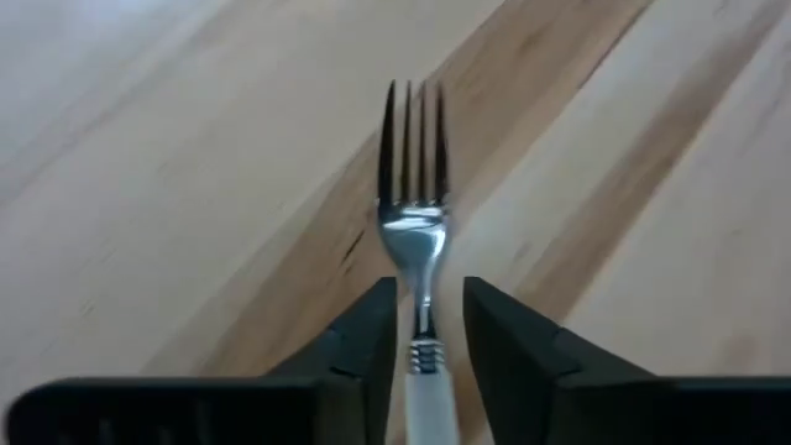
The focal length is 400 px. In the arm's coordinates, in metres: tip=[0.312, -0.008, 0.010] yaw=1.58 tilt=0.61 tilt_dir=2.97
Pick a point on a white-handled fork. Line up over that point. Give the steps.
White-handled fork: at (414, 223)
Spot straight below the gripper: (425, 299)
Error right in the picture: about -0.003 m
Error up in the picture: about 0.023 m
Picture right, in the arm's axes = (cos(yaw), sin(yaw)) = (cos(1.58), sin(1.58)) = (-0.009, 1.000)
Picture up, in the arm's axes = (-sin(yaw), cos(yaw)) = (-1.000, -0.009)
Move = error right * picture right + error up * picture up = -0.003 * (-0.009, 1.000) + 0.023 * (-1.000, -0.009) = (-0.023, -0.003) m
Target = tip + move = (0.312, -0.008) + (-0.023, -0.003) = (0.289, -0.011) m
Length of the move = sqrt((-0.023)^2 + (-0.003)^2) = 0.023 m
Lined up before moving (within 0.02 m)? 0.023 >= 0.02, so no
